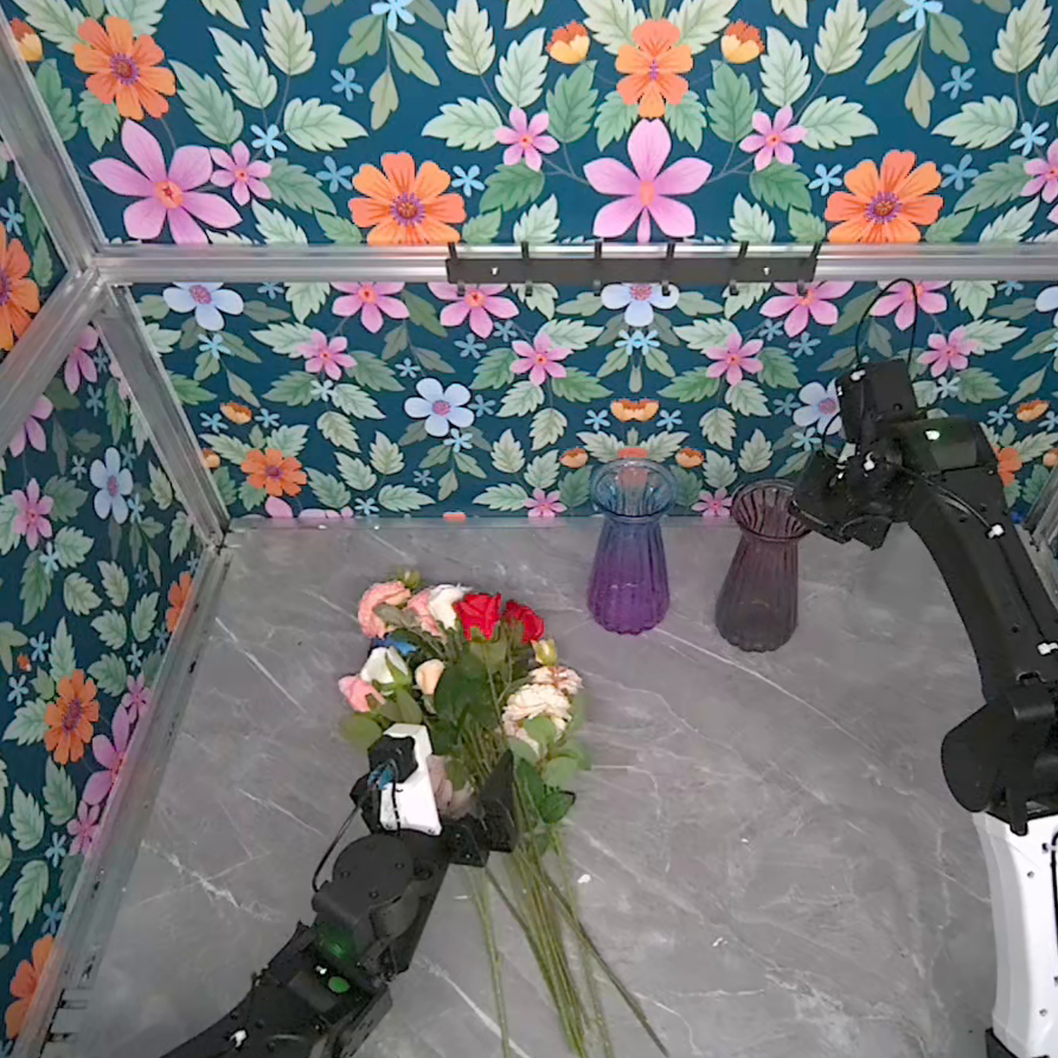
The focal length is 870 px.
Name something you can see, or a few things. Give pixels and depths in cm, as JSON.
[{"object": "purple blue glass vase", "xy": [628, 549], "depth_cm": 97.0}, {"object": "artificial flower bunch", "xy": [470, 679], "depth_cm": 96.7}]
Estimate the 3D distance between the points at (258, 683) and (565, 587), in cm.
40.3
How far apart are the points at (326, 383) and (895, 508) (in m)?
0.71
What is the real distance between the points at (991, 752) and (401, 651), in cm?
65.2
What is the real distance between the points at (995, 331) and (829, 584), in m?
0.36
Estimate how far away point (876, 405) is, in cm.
74.4
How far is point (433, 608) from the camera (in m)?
1.00
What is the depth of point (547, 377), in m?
1.08
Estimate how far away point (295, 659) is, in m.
1.08
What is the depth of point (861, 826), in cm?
93.9
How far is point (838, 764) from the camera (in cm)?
98.8
